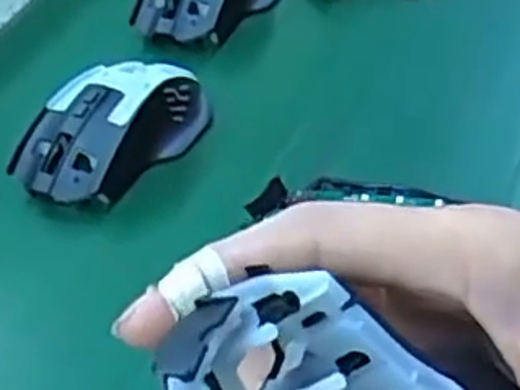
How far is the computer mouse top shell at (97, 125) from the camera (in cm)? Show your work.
Edge pixels: (23, 188), (191, 72)
Physical size ≈ 10.9 cm
Apparent size = √((191 − 23)² + (188 − 72)²) = 204 px
Focal length ≈ 920 px
Depth = focal length × physical size ÷ apparent size = 920 × 10.9 ÷ 204 = 49.2 cm
